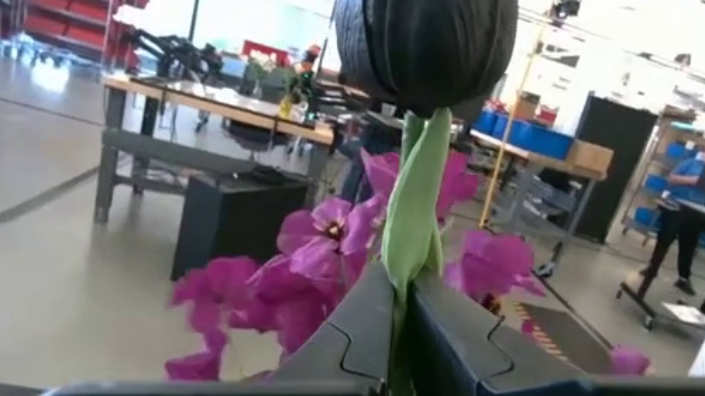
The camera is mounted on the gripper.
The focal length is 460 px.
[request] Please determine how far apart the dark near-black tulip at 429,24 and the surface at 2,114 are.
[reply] About 498 cm, straight-line.
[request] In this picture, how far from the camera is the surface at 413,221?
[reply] About 10 cm from the camera.
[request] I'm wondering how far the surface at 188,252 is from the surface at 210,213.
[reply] About 27 cm apart.
